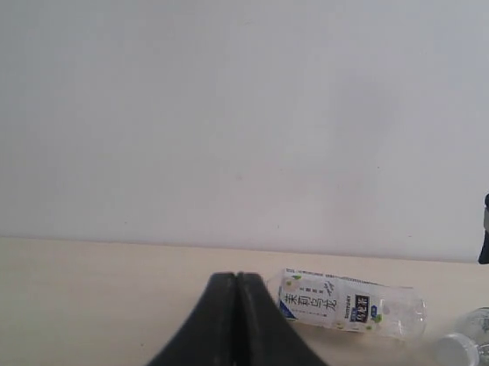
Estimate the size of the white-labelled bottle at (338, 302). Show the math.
Actual size ≈ 17.8 cm
Edge pixels: (278, 293), (425, 317)
Apparent size = √((425 − 278)² + (317 − 293)²) = 149 px
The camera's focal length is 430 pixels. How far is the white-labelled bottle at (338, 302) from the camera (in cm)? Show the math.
Distance from the camera = focal length × actual size / apparent size = 430 × 17.8 / 149 = 51.4 cm
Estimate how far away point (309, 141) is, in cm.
69.0
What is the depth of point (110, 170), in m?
0.666
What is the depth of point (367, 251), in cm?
77.4
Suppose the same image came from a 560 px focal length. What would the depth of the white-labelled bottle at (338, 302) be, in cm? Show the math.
Distance from the camera = focal length × actual size / apparent size = 560 × 17.8 / 149 = 66.9 cm
